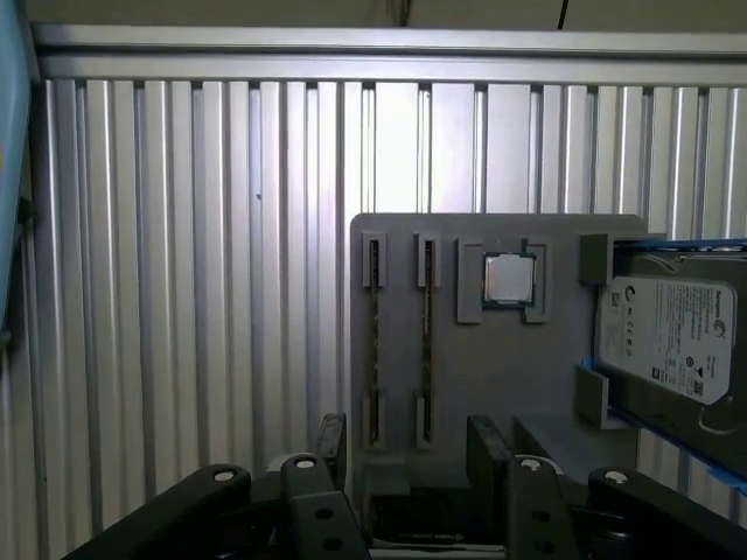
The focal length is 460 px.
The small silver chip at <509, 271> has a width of 3.4cm.
